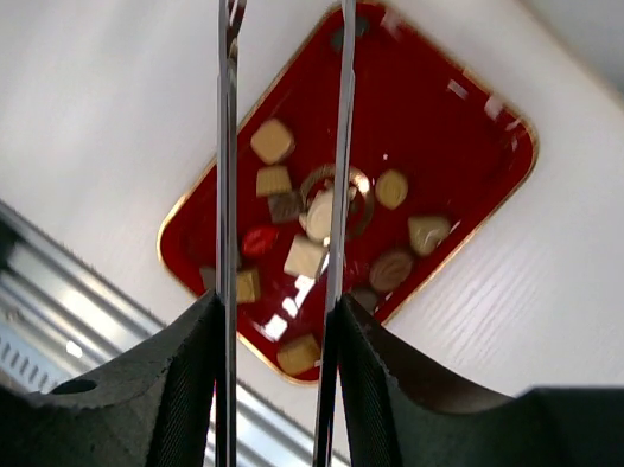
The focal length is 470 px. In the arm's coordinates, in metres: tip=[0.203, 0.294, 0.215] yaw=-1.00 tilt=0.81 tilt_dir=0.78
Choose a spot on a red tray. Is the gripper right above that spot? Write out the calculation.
Red tray: pixel (444, 120)
Spot straight below the gripper: (337, 247)
Error right in the picture: about 0.070 m
Error up in the picture: about 0.087 m
Picture right, in the arm's axes = (cos(yaw), sin(yaw)) = (cos(-1.00), sin(-1.00)) = (0.540, -0.841)
Picture up, in the arm's axes = (-sin(yaw), cos(yaw)) = (0.841, 0.540)
Move = error right * picture right + error up * picture up = 0.070 * (0.540, -0.841) + 0.087 * (0.841, 0.540) = (0.111, -0.012) m
New position = tip + move = (0.203, 0.294) + (0.111, -0.012) = (0.314, 0.282) m
Distance to move = sqrt(0.111^2 + (-0.012)^2) = 0.112 m
Lined up (within 0.02 m)? 0.112 >= 0.02, so no
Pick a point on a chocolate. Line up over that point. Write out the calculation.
Chocolate: pixel (304, 257)
Spot straight below the gripper: (337, 247)
Error right in the picture: about -0.023 m
Error up in the picture: about -0.007 m
Picture right, in the arm's axes = (cos(yaw), sin(yaw)) = (cos(-1.00), sin(-1.00)) = (0.540, -0.841)
Picture up, in the arm's axes = (-sin(yaw), cos(yaw)) = (0.841, 0.540)
Move = error right * picture right + error up * picture up = -0.023 * (0.540, -0.841) + (-0.007) * (0.841, 0.540) = (-0.018, 0.016) m
New position = tip + move = (0.203, 0.294) + (-0.018, 0.016) = (0.185, 0.310) m
Distance to move = sqrt((-0.018)^2 + 0.016^2) = 0.024 m
Lined up already (within 0.02 m)? 0.024 >= 0.02, so no
